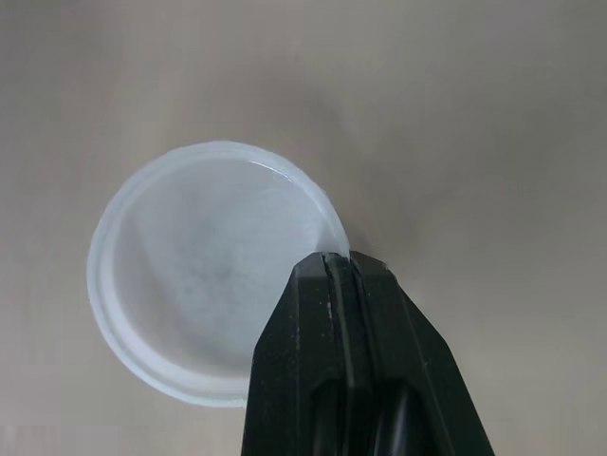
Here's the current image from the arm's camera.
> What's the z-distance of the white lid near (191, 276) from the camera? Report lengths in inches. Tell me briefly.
Maybe 4.1 in.
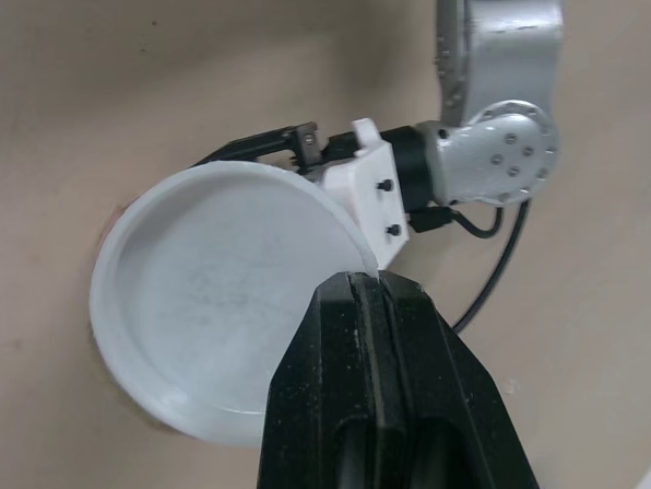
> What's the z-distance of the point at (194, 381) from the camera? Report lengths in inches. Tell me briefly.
Maybe 4.5 in.
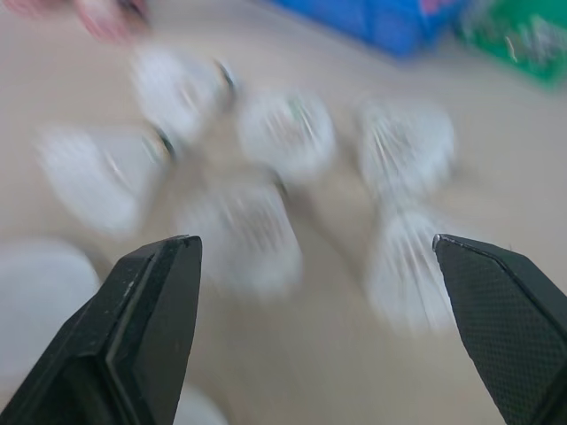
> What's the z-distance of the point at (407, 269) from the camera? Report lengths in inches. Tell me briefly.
Maybe 7.1 in.
